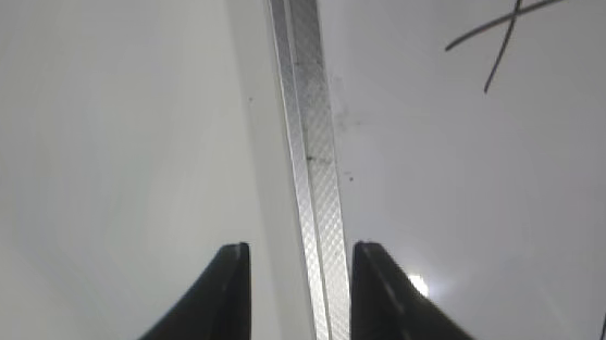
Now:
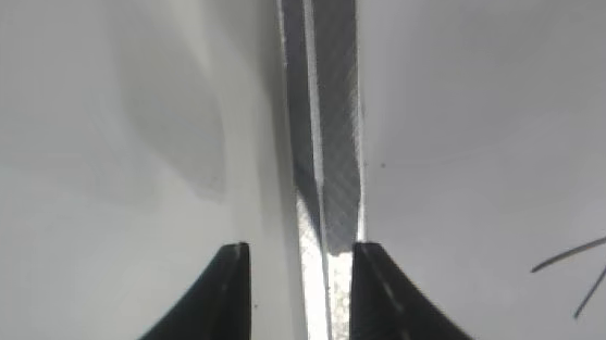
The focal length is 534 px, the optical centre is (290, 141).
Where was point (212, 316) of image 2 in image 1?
on the gripper
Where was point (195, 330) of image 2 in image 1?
on the gripper
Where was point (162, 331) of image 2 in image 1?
on the gripper
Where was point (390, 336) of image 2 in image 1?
on the gripper
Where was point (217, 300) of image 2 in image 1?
on the gripper
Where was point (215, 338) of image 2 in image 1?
on the gripper
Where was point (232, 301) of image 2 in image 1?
on the gripper
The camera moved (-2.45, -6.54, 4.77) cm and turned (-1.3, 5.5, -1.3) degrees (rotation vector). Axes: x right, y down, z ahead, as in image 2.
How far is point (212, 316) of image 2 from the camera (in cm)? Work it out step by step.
Match in image 1: it moves with the camera, so can't triangulate
Estimated depth ≈ 8.6 cm
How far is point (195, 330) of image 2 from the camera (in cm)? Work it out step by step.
Match in image 1: it moves with the camera, so can't triangulate
Estimated depth ≈ 8.1 cm
